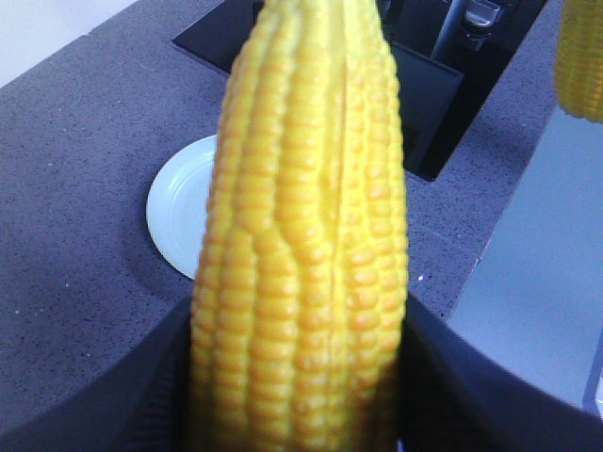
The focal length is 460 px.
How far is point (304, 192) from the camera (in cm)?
8.5
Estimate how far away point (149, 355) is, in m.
0.09
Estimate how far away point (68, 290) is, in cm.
45.3
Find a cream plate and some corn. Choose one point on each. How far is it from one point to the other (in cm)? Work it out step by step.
Cream plate: pixel (176, 200), depth ≈ 50.5 cm
Corn: pixel (302, 278), depth ≈ 8.4 cm
Offset in the image plane ≈ 12.4 cm
Depth offset = 50.5 - 8.4 = 42.1 cm
Straight-line distance = sqrt(offset in the image plane^2 + depth offset^2) = sqrt(12.4^2 + 42.1^2) = 43.9 cm
